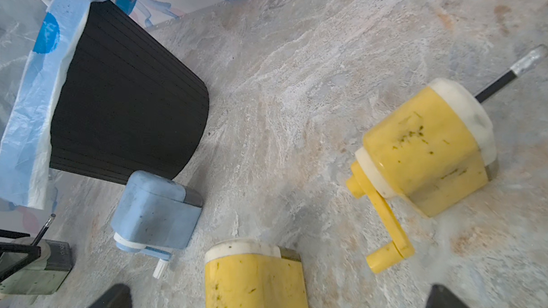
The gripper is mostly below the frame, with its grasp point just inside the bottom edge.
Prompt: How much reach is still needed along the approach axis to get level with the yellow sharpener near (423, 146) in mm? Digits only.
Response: 84

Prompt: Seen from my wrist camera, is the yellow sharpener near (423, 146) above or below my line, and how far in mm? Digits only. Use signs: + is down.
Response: -4

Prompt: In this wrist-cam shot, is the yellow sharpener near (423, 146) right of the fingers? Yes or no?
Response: Yes

